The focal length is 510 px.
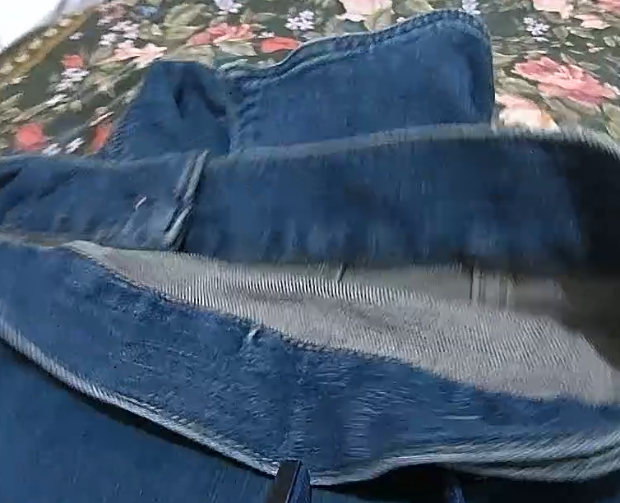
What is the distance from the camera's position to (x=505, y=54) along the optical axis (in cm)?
29.0

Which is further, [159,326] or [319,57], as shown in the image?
[319,57]

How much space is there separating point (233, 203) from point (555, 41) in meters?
0.345

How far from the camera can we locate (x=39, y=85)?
0.340 m

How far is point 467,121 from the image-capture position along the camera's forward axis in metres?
0.169

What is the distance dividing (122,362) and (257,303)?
47 mm

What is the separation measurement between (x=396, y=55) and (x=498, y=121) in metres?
0.060

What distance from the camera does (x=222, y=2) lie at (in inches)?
16.39

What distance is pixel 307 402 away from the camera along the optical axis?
0.449ft

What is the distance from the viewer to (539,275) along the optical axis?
0.477ft

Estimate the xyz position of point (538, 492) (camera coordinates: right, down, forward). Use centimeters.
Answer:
(6.0, 6.2, 11.2)

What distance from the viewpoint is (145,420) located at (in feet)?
0.470

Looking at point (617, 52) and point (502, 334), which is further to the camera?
point (617, 52)

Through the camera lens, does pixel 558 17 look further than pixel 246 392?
Yes

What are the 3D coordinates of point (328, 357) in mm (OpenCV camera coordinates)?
(5, 30, 144)

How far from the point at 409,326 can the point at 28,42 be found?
469 millimetres

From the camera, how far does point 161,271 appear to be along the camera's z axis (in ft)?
0.553
